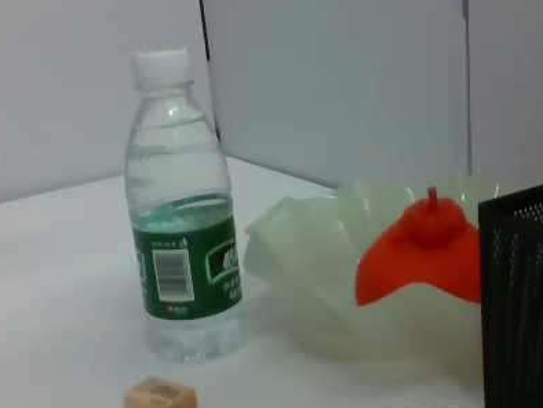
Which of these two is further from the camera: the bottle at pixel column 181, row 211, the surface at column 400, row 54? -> It would be the surface at column 400, row 54.
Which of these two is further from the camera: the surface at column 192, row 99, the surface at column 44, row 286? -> It would be the surface at column 44, row 286.
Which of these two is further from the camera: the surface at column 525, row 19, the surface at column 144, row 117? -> It would be the surface at column 525, row 19.
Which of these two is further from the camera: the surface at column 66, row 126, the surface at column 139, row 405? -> It would be the surface at column 66, row 126.
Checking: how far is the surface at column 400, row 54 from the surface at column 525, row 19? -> I get 136 mm.
